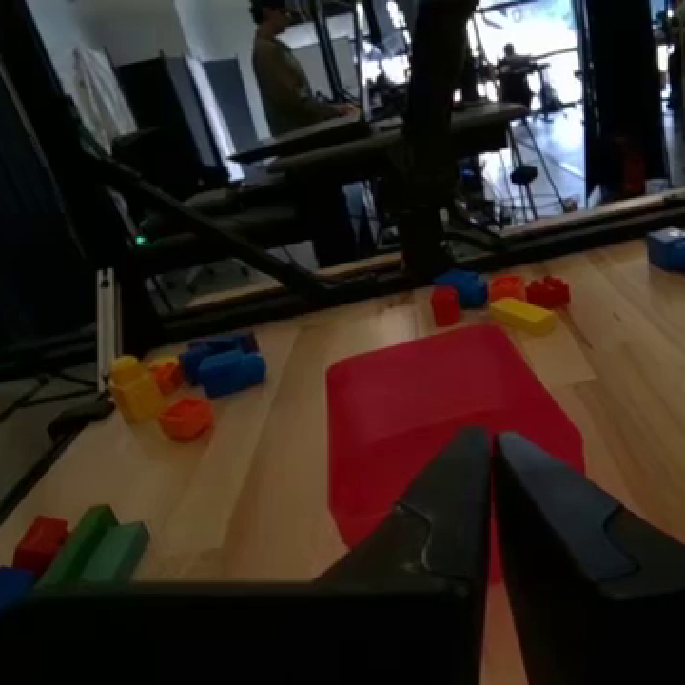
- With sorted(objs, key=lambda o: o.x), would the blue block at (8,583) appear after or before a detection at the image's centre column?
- Before.
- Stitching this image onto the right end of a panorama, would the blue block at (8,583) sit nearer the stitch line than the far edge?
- Yes.
